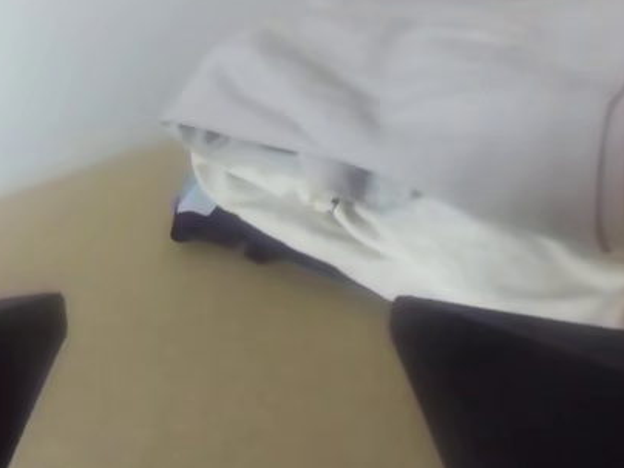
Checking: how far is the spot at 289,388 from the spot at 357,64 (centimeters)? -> 15.8
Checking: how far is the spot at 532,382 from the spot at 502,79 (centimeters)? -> 13.6
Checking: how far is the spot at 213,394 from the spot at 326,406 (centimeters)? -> 5.8
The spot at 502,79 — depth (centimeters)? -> 17.7
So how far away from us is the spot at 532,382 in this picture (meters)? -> 0.069
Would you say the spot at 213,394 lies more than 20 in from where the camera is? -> no
